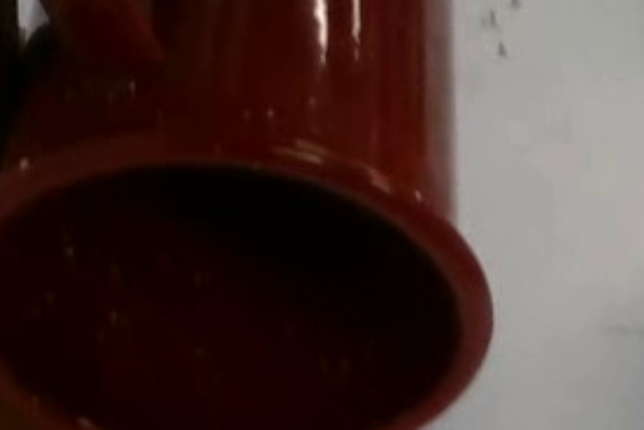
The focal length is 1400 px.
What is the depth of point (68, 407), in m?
0.287
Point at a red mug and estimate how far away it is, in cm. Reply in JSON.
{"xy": [210, 268], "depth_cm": 31.3}
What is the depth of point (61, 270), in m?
0.301
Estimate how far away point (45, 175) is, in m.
0.230
